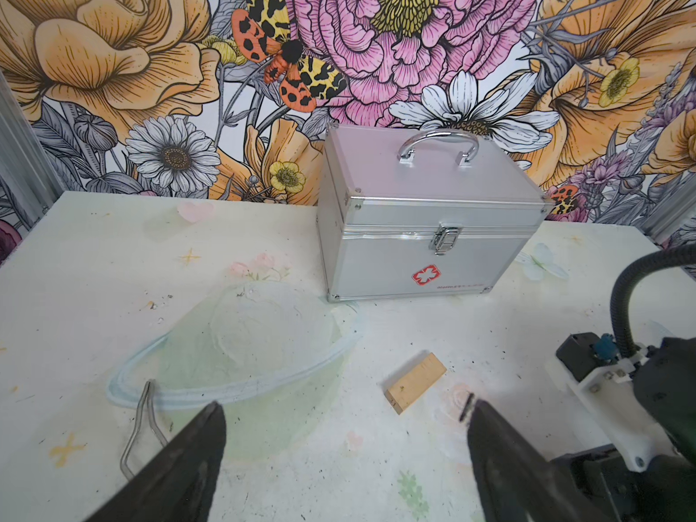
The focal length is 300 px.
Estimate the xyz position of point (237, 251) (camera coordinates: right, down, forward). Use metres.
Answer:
(-0.159, -0.013, 0.433)

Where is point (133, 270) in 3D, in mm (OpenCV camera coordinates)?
(-273, 11, 385)

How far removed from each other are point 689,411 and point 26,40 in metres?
0.65

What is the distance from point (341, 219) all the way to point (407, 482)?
246mm

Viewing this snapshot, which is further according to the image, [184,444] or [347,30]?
[347,30]

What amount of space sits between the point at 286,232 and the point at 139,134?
9.62 inches

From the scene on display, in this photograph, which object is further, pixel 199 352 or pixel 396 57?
pixel 396 57

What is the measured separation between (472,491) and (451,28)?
1.627 feet

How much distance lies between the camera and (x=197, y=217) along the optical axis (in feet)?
1.52

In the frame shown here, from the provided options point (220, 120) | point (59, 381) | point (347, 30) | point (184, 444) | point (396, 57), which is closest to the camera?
point (184, 444)

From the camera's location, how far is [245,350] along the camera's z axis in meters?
0.34

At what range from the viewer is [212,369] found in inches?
12.73

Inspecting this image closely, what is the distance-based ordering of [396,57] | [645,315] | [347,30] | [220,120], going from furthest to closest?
[645,315] > [220,120] > [396,57] > [347,30]

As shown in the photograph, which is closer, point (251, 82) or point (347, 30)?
point (347, 30)

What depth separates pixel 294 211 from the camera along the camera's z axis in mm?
513

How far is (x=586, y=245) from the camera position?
1.930ft

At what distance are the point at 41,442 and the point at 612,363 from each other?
1.545 feet

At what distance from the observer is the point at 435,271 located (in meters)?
0.40

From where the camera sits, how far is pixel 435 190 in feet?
1.06

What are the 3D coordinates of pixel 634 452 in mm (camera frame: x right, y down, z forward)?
(197, 123, 211)

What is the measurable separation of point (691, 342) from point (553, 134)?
447mm

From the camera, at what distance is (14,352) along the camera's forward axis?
0.990 feet

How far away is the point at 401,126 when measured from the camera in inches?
18.22
